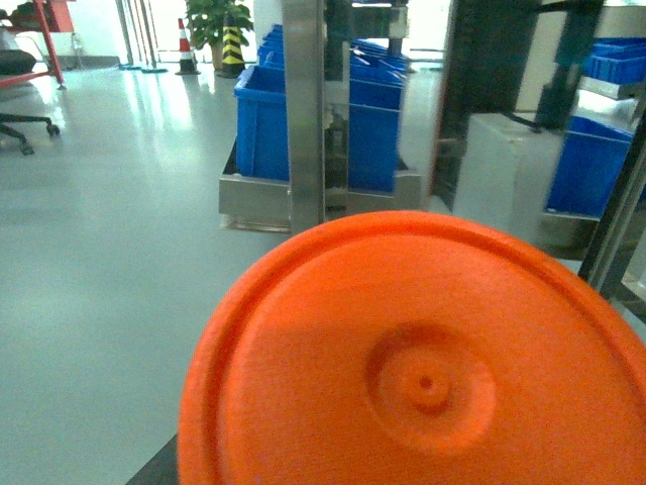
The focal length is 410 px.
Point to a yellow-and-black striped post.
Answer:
[233, 46]

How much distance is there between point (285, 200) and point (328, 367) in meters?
0.72

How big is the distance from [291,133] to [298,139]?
1.5 centimetres

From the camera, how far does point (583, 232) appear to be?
88.7cm

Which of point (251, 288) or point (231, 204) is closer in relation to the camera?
point (251, 288)

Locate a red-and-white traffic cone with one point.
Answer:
[186, 46]

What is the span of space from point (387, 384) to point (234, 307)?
3.2 centimetres

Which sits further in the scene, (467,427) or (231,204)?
(231,204)

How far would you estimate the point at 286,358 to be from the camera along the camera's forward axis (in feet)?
0.24

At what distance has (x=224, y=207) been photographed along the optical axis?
77.1 centimetres

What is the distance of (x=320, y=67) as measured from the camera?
570mm

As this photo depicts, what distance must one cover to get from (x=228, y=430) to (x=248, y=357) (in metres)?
0.01

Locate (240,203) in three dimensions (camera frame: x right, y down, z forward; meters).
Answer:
(-0.169, -0.093, 0.771)

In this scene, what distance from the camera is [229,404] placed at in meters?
0.07

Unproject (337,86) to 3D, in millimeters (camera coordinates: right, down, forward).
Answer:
(11, -235, 572)

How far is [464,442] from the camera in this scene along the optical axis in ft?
0.22

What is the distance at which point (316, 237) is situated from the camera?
0.277 feet

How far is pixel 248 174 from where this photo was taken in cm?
79.8

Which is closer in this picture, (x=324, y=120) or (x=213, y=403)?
(x=213, y=403)
